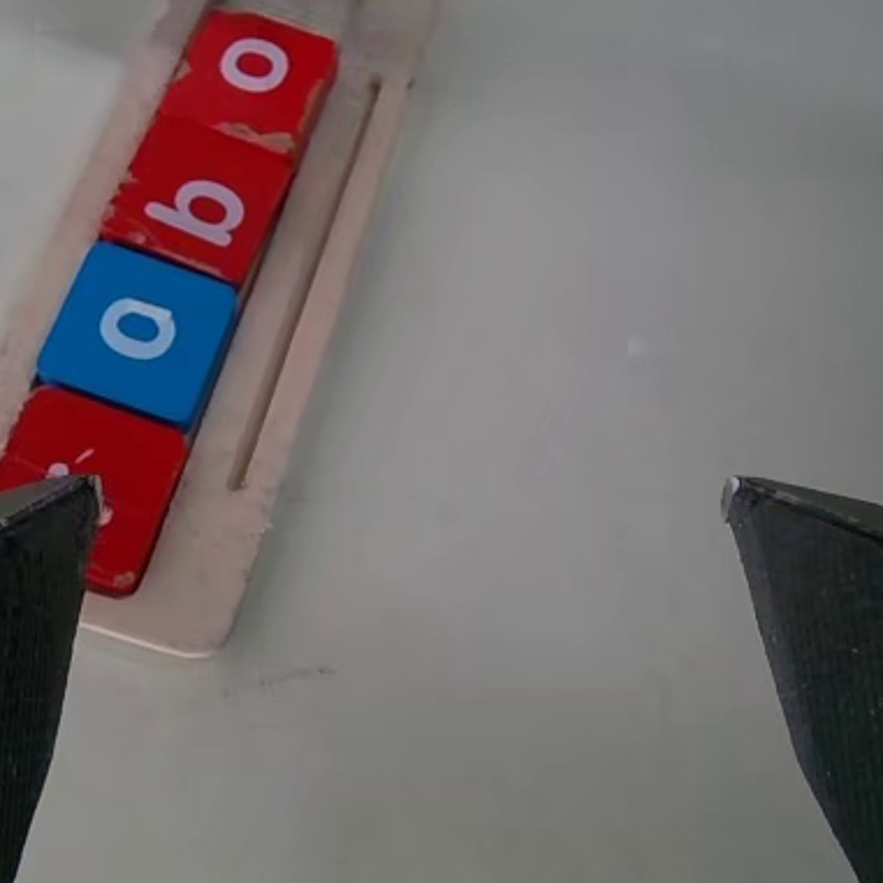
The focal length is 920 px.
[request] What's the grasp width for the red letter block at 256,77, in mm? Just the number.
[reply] 31
